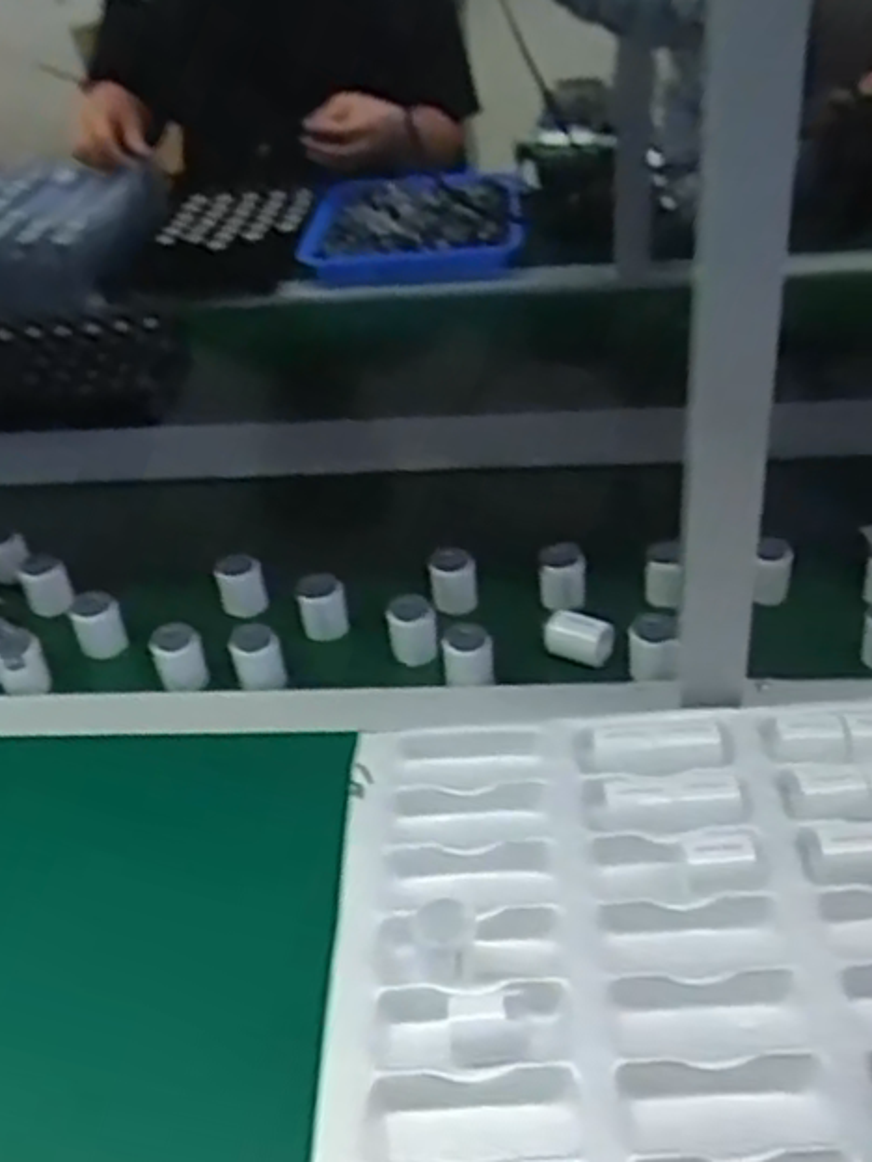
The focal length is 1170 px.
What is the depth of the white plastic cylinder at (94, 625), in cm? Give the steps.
Opposite edges: (87, 591), (108, 660)
True size: about 5.2 cm
Size in pixels = sqrt((108 - 87)^2 + (660 - 591)^2) = 72 px
Depth = focal length * true size / size in pixels = 1170 * 5.2 / 72 = 84.5 cm
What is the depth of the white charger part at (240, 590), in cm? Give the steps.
Opposite edges: (234, 554), (247, 618)
True size: about 4.9 cm
Size in pixels = sqrt((247 - 234)^2 + (618 - 554)^2) = 65 px
Depth = focal length * true size / size in pixels = 1170 * 4.9 / 65 = 88.2 cm
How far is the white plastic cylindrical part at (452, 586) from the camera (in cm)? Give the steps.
Opposite edges: (452, 547), (452, 616)
True size: about 5.1 cm
Size in pixels = 616 - 547 = 69 px
Depth = focal length * true size / size in pixels = 1170 * 5.1 / 69 = 86.5 cm
